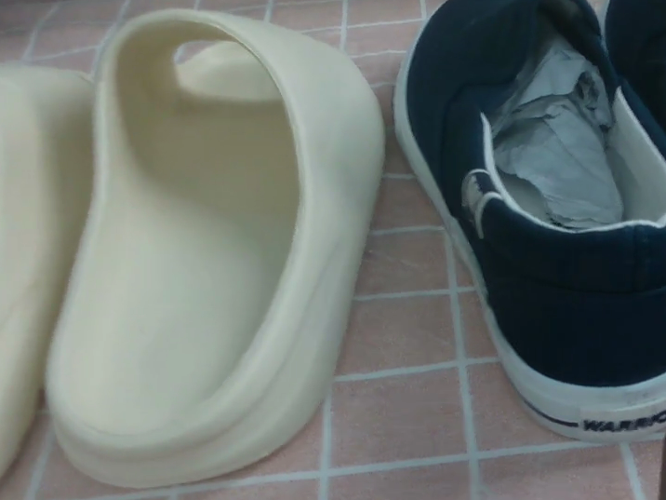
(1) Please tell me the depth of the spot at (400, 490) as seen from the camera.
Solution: 27.1 centimeters.
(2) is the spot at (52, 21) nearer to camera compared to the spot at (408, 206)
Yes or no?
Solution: No.
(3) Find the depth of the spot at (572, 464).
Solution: 26.4 centimeters.
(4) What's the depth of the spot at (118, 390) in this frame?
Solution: 29.8 centimeters.
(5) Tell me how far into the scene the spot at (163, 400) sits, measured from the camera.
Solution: 29.6 centimeters.
